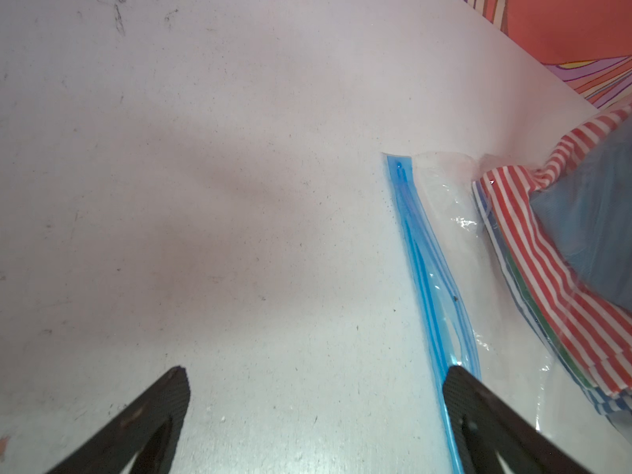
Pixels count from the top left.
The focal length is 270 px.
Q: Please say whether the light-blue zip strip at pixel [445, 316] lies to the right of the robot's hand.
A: yep
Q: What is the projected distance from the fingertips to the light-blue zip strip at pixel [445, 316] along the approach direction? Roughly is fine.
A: 4 inches
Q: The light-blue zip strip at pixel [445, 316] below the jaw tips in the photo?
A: nope
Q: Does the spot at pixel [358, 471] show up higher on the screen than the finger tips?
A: nope
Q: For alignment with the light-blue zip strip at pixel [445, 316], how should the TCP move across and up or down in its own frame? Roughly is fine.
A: right by 4 inches, down by 3 inches
